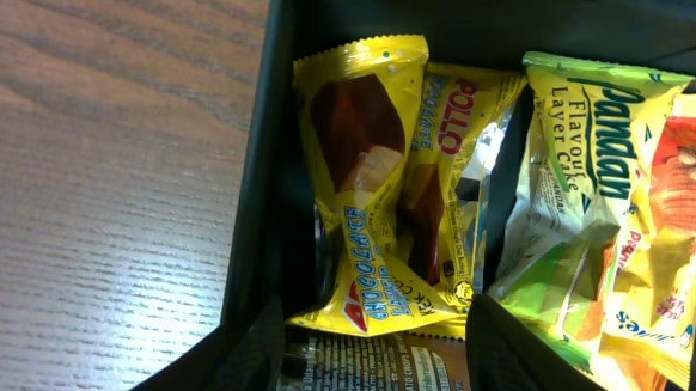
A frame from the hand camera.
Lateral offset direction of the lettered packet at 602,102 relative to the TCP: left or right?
right
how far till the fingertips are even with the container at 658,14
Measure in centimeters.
4
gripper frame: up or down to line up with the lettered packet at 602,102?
up
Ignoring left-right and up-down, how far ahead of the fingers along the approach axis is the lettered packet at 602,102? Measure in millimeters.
59
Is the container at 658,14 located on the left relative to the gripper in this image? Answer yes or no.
No
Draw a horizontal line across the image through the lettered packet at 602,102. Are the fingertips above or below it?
Below
